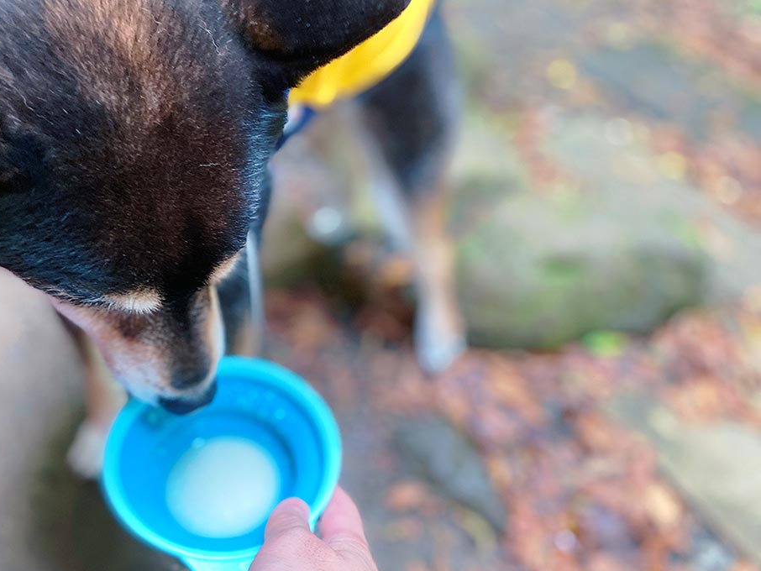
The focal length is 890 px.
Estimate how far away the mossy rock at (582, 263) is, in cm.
89.8
